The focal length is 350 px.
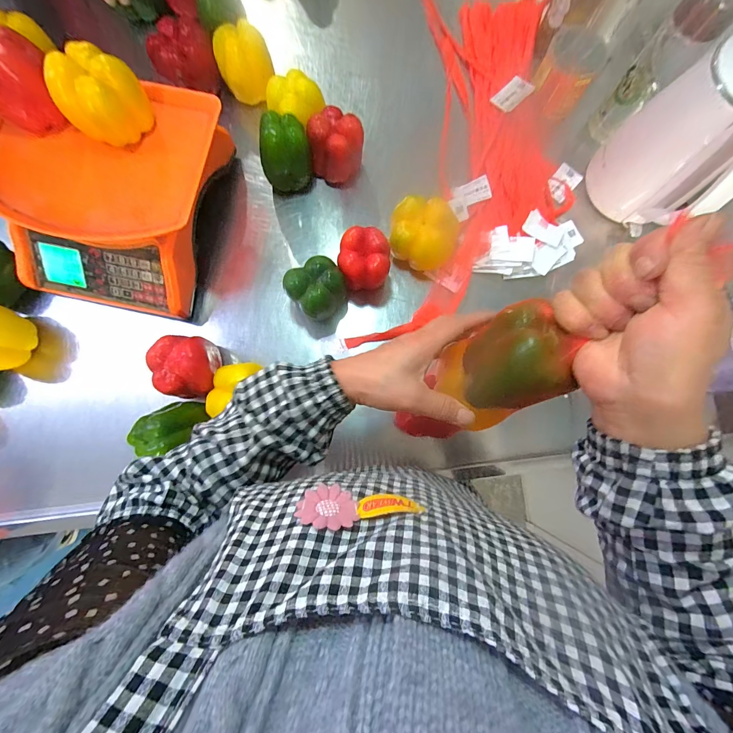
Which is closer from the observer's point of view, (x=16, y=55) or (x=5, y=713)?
(x=5, y=713)

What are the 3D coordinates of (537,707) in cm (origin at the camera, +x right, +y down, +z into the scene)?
(7.1, 14.2, 14.6)

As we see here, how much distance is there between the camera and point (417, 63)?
24.22 inches

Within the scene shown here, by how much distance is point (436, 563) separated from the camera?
0.176 metres

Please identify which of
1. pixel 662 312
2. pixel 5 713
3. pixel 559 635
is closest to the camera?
pixel 5 713

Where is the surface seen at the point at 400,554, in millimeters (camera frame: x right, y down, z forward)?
(18, 98, 181)

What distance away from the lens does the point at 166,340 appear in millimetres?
436

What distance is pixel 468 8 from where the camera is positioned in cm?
63.1

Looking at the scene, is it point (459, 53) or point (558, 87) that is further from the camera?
point (459, 53)

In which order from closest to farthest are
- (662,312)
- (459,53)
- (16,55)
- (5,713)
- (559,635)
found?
(5,713) → (559,635) → (662,312) → (16,55) → (459,53)

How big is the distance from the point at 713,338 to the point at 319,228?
1.661 ft

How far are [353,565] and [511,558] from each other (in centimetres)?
9.8

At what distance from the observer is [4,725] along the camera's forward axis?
0.380 ft

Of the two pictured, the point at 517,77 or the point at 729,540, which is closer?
the point at 729,540

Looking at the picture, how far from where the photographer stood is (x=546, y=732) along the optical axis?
13.9 cm

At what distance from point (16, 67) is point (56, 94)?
0.087 meters

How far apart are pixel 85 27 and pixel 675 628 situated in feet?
4.562

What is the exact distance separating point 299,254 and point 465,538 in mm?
479

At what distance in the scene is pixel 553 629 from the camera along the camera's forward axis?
0.556 ft

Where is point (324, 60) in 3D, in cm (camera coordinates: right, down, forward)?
(-7.7, -54.2, 60.8)

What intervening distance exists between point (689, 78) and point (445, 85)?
34.2 centimetres

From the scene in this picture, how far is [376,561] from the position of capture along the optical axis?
17.8 centimetres

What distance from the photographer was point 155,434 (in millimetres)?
400
